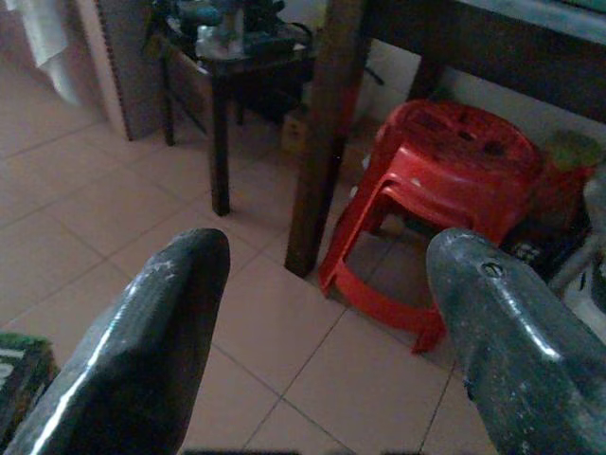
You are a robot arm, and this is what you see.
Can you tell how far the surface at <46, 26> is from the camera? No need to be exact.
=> 108 centimeters.
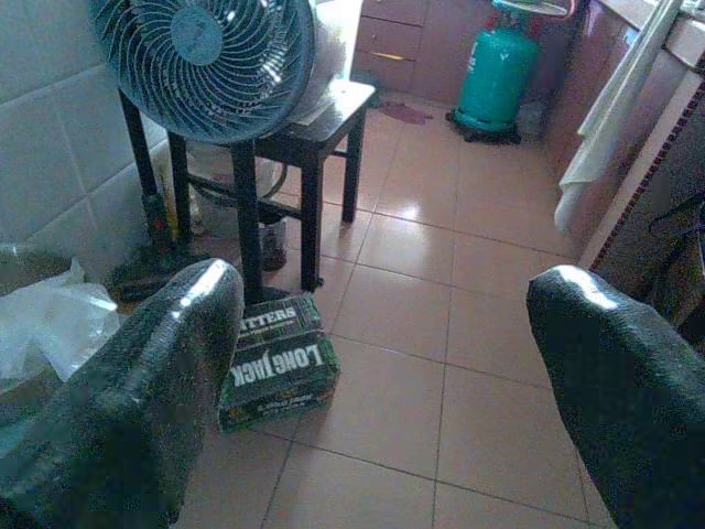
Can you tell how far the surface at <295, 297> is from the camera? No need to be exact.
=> 88 centimeters.
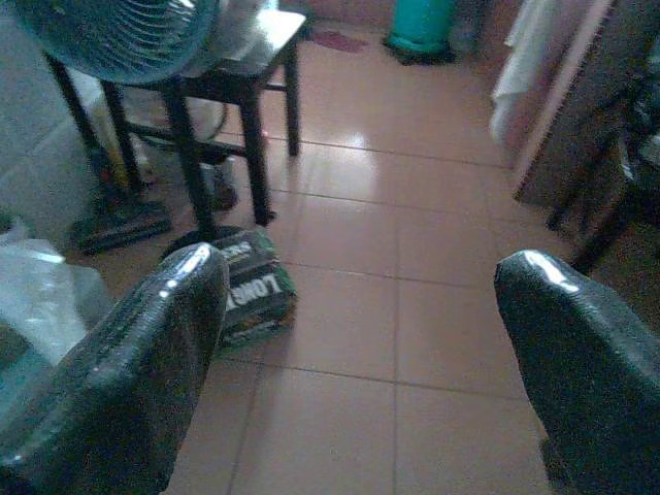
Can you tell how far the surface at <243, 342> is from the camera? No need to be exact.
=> 85 centimeters.
